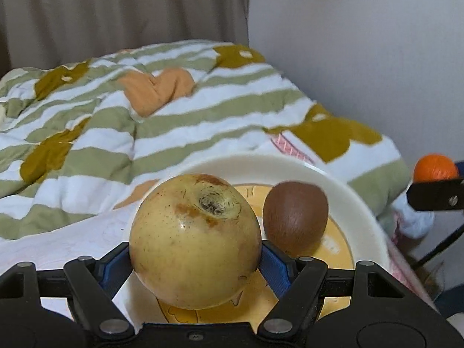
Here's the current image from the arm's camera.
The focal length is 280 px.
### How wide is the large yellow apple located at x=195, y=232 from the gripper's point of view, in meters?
About 0.063 meters.

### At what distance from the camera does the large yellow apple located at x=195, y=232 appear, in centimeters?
About 11.3 centimeters.

